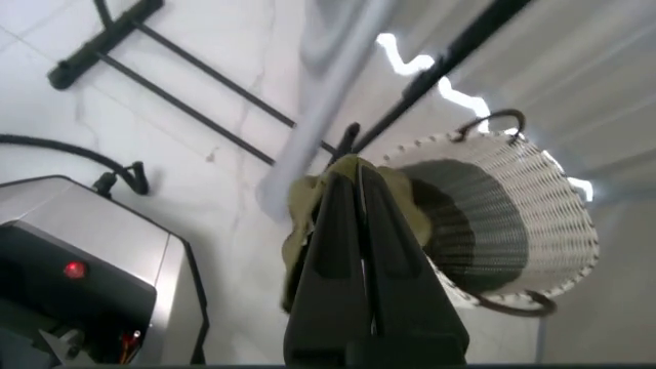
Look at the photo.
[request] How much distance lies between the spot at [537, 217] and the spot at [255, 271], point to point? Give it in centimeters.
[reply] 69.8
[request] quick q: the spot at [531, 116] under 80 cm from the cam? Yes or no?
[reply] No.
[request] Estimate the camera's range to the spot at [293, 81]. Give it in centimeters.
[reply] 105.8
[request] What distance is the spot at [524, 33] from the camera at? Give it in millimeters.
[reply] 1003
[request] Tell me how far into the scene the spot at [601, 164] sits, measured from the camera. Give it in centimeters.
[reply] 122.6
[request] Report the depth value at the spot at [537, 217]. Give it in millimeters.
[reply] 764
